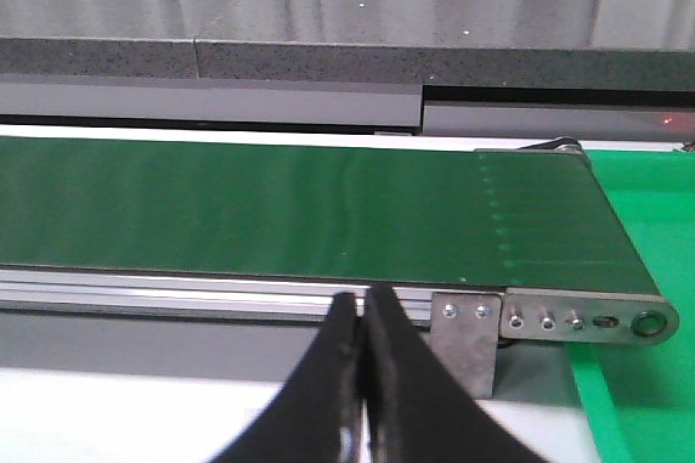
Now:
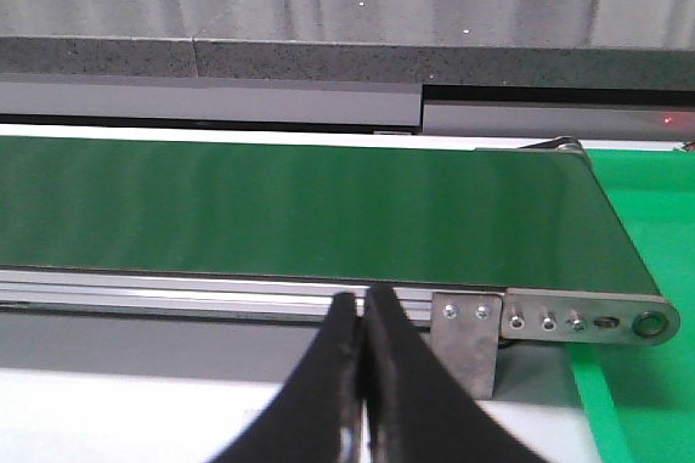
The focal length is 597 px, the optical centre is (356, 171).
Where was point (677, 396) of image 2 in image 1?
[676, 396]
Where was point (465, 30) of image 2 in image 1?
[466, 32]
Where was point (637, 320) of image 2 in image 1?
[636, 319]
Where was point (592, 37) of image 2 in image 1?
[592, 38]
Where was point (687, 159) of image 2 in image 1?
[686, 160]
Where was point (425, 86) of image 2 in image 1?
[426, 87]
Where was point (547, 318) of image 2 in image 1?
[546, 318]
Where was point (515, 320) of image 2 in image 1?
[515, 319]
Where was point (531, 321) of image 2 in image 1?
[531, 321]
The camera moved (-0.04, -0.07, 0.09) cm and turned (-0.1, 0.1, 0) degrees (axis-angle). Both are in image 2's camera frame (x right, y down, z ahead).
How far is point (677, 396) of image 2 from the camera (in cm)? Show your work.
Same point in image 1: (676, 396)
Lens distortion: small
Corrected for the turn = (676, 396) rotated by (0.1, -0.1, 0) degrees = (674, 395)
Shift in x = 674 − 677 = -3 px, too small to triangulate
Estimated depth ≈ 31.0 cm
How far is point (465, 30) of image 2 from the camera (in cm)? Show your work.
Same point in image 1: (466, 32)
Lens distortion: small
Corrected for the turn = (466, 32) rotated by (0.1, -0.1, 0) degrees = (465, 31)
Shift in y = 31 − 30 = 1 px, too small to triangulate
Estimated depth ≈ 58.7 cm
